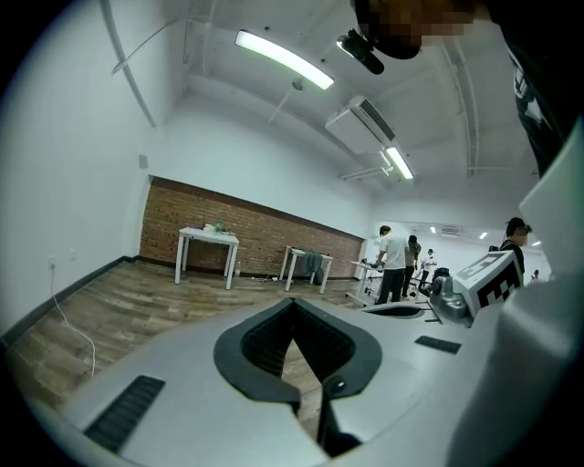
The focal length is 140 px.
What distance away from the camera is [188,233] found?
1.551 metres

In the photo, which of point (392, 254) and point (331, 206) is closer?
point (392, 254)

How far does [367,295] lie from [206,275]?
3.495 metres

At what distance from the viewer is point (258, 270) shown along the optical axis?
2.692 meters

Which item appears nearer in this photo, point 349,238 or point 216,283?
point 216,283

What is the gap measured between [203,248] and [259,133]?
2.348 m

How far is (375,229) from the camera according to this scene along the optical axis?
13.556ft

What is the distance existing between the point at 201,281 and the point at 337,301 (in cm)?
236.4

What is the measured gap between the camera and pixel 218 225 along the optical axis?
189.9 centimetres

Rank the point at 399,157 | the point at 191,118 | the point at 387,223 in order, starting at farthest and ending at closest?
the point at 387,223
the point at 399,157
the point at 191,118

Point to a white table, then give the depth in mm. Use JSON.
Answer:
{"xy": [207, 238], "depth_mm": 1672}

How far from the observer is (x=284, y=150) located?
256.5 cm

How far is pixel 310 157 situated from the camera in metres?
2.885

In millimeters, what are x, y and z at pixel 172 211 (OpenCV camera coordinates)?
(-1960, -343, 1852)

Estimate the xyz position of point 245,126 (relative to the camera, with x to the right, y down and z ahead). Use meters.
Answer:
(-0.843, -1.963, 2.136)

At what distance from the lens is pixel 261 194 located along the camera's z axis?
2.448 metres

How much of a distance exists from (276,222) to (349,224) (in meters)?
2.172

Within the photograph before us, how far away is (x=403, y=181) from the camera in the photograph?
3.425 metres
